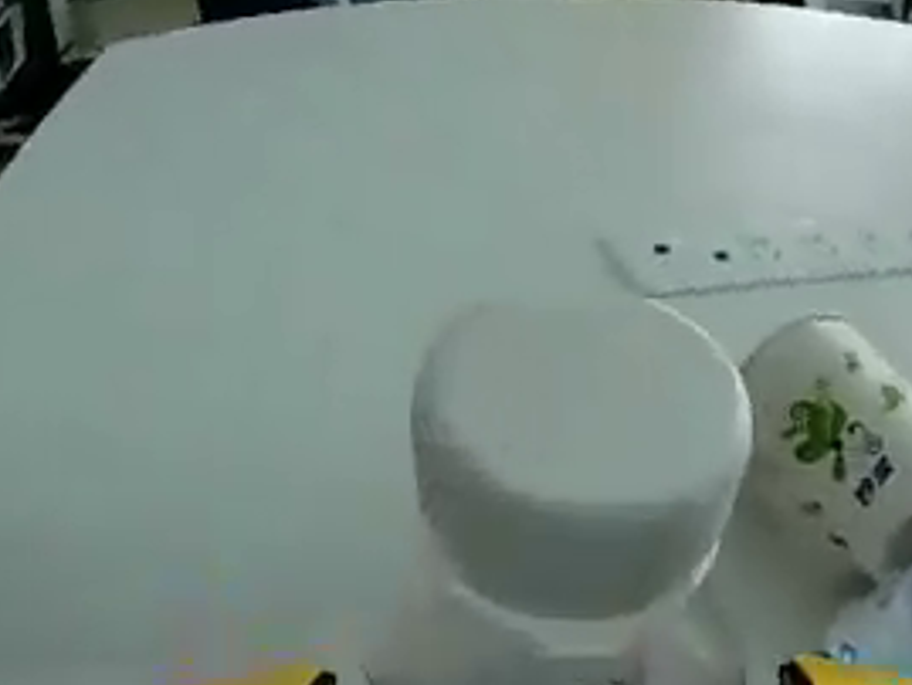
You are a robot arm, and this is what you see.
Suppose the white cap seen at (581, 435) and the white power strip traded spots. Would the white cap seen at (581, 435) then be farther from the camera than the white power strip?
yes

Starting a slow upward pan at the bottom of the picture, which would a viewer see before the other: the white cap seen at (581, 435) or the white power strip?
the white cap

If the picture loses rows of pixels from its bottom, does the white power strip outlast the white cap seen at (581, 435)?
yes

